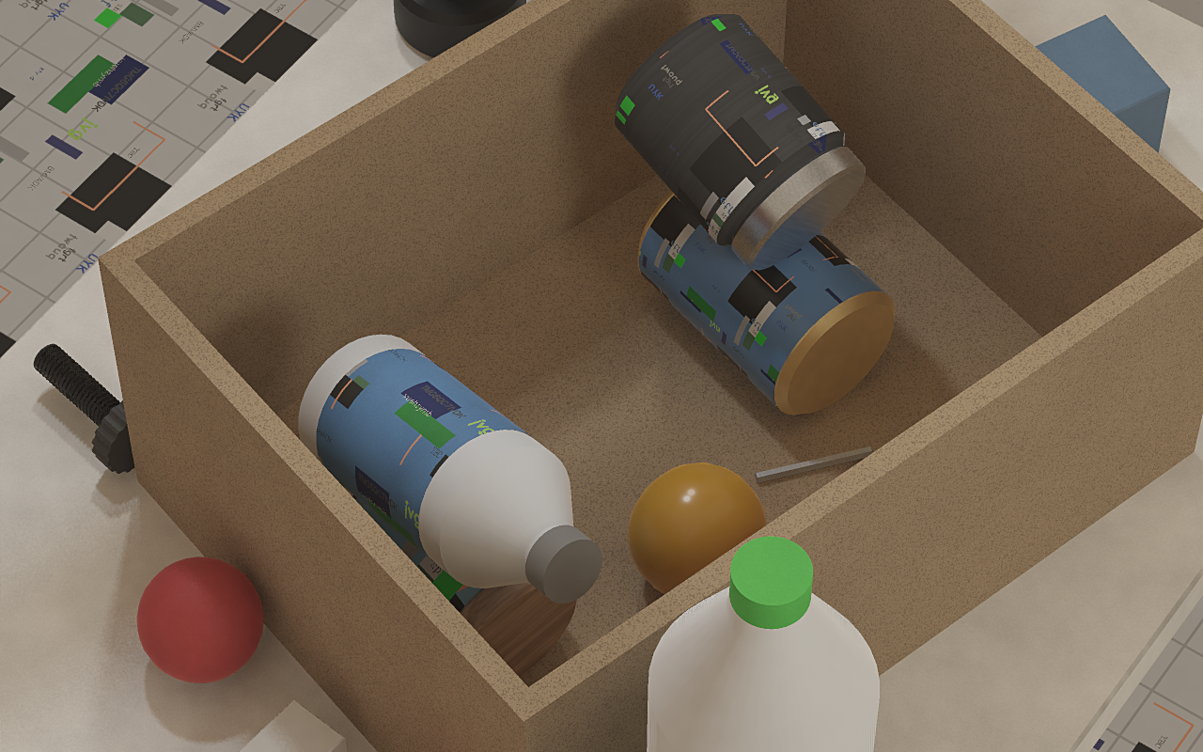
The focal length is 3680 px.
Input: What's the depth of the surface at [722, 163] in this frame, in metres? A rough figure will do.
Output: approximately 1.7 metres
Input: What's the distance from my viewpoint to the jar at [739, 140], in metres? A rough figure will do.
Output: approximately 1.7 metres
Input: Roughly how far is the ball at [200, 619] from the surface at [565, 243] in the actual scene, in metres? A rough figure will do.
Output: approximately 0.3 metres
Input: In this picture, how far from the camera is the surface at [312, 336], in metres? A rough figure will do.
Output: approximately 1.7 metres
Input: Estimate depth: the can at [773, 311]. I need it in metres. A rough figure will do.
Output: approximately 1.7 metres
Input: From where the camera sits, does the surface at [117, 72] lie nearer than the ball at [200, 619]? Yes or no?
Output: no
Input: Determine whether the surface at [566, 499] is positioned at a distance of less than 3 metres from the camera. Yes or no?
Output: yes
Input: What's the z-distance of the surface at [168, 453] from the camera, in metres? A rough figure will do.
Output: approximately 1.7 metres
